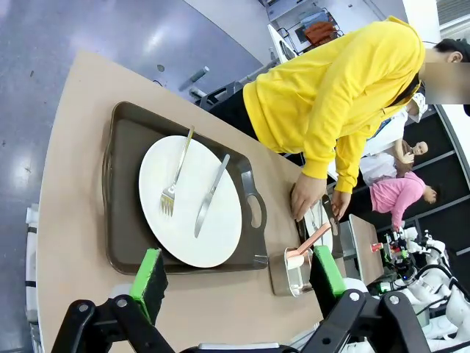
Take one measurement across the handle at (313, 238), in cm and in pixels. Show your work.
Physical size ≈ 10.5 cm
Opposite edges: (299, 252), (329, 224)
Apparent size = √((329 − 299)² + (252 − 224)²) = 41 px
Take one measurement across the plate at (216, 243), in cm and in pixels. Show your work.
Physical size ≈ 25.3 cm
Opposite edges: (161, 139), (219, 264)
Apparent size = √((219 − 161)² + (264 − 139)²) = 138 px
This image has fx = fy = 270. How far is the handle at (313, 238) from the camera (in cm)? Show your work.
Depth = focal length × physical size / apparent size = 270 × 10.5 / 41 = 69.1 cm
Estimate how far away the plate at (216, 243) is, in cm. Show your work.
Depth = focal length × physical size / apparent size = 270 × 25.3 / 138 = 49.5 cm
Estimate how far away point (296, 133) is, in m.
0.88
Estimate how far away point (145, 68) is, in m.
1.76
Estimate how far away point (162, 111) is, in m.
0.54
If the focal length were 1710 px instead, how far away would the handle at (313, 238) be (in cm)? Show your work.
Depth = focal length × physical size / apparent size = 1710 × 10.5 / 41 = 437.9 cm
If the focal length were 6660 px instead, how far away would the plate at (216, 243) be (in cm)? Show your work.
Depth = focal length × physical size / apparent size = 6660 × 25.3 / 138 = 1221.0 cm
